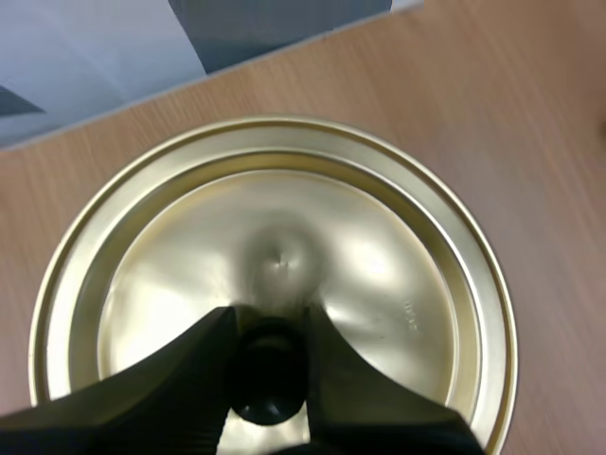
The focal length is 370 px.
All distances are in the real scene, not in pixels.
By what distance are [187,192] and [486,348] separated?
140 mm

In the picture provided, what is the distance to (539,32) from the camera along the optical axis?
1.103 ft

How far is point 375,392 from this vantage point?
0.212 feet

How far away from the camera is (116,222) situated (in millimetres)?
149

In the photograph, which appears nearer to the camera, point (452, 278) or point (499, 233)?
point (452, 278)

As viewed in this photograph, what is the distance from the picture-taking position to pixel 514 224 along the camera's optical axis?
315mm

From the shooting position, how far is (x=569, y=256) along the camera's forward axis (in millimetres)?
311

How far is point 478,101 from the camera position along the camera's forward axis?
1.089 feet

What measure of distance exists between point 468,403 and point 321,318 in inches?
3.09

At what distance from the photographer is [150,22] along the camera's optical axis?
24.0 centimetres

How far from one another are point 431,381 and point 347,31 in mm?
289

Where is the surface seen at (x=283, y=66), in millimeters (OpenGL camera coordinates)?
(-21, 134, -317)

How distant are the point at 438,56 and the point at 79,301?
332mm

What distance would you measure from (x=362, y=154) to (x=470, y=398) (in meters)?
0.108

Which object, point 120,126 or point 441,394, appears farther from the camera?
point 120,126

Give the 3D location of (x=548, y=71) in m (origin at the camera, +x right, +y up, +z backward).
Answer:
(0.222, 0.139, -0.337)

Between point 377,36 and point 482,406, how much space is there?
298 mm

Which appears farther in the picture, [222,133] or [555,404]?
[555,404]

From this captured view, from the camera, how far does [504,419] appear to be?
148mm

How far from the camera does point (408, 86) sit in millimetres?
327

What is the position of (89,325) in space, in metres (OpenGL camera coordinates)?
(-0.089, -0.042, -0.150)
